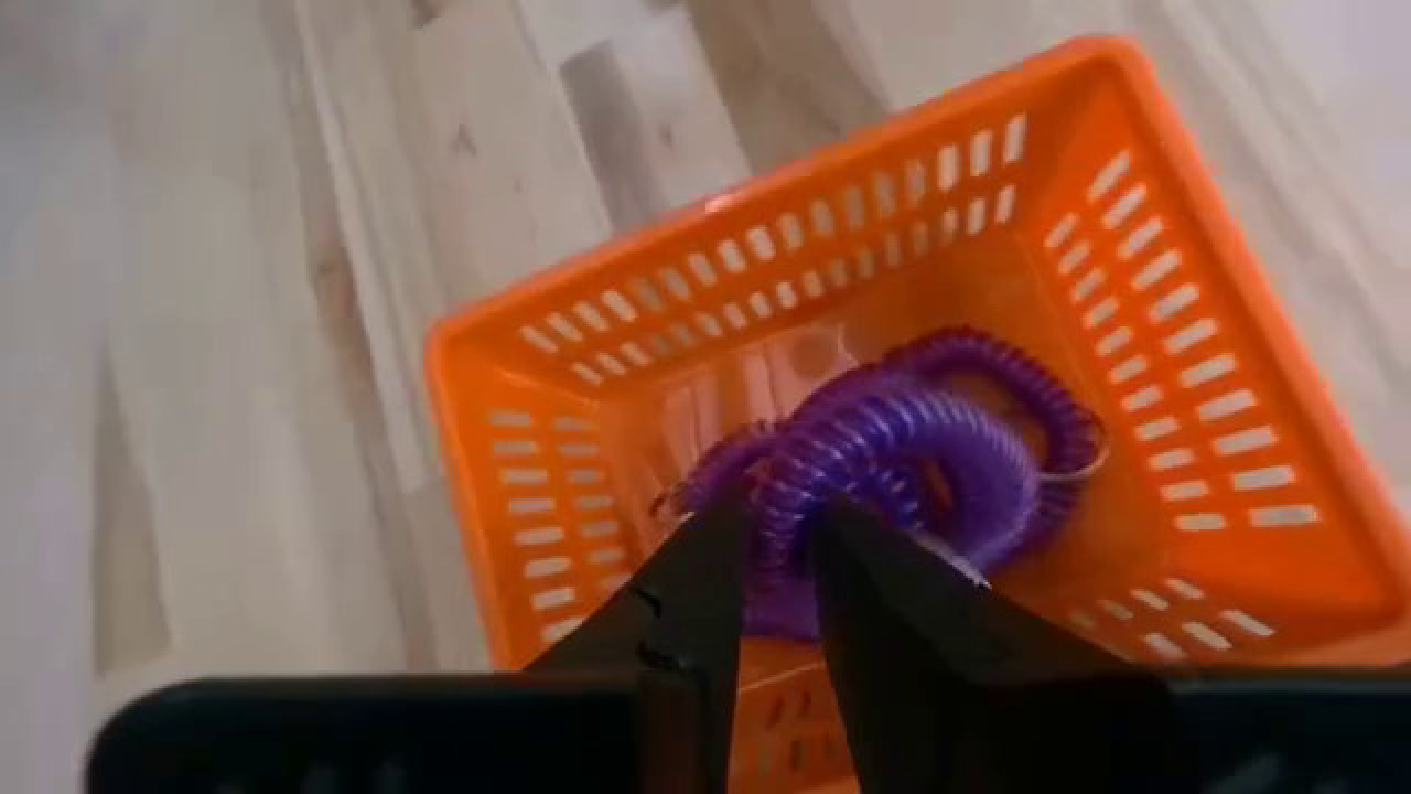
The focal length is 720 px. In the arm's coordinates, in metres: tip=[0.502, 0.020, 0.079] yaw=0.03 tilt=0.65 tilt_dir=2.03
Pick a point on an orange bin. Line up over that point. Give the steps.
Orange bin: pixel (1149, 287)
Spot straight below the gripper: (846, 539)
Offset right in the picture ≈ 0.065 m
Offset up in the picture ≈ 0.047 m
Picture right, in the arm's axes = (cos(yaw), sin(yaw)) = (cos(0.03), sin(0.03)) = (1.000, 0.030)
Picture up, in the arm's axes = (-sin(yaw), cos(yaw)) = (-0.030, 1.000)
Move = offset right × picture right + offset up × picture up = 0.065 × (1.000, 0.030) + 0.047 × (-0.030, 1.000) = (0.064, 0.049) m
Goal = tip + move = (0.502, 0.020) + (0.064, 0.049) = (0.566, 0.069) m
Length of the move = √(0.064² + 0.049²) = 0.081 m
Lined up before moving (within 0.02 m)? 0.081 ≥ 0.02, so no
